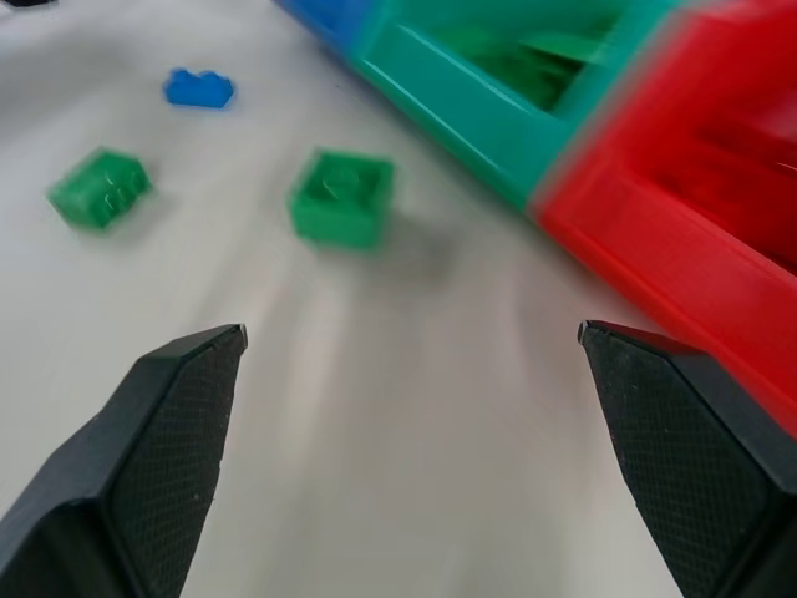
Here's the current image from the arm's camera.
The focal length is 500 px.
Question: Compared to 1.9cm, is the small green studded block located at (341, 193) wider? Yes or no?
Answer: Yes

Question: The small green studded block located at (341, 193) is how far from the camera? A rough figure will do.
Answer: 0.18m.

